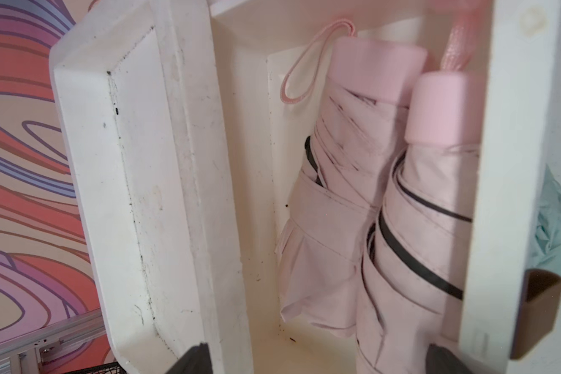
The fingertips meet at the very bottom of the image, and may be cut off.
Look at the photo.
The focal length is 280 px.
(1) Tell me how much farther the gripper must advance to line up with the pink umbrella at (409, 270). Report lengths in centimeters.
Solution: Approx. 2.6 cm.
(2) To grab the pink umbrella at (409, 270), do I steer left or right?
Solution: Right.
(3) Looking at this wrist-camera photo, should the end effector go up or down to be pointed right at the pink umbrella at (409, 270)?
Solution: Up.
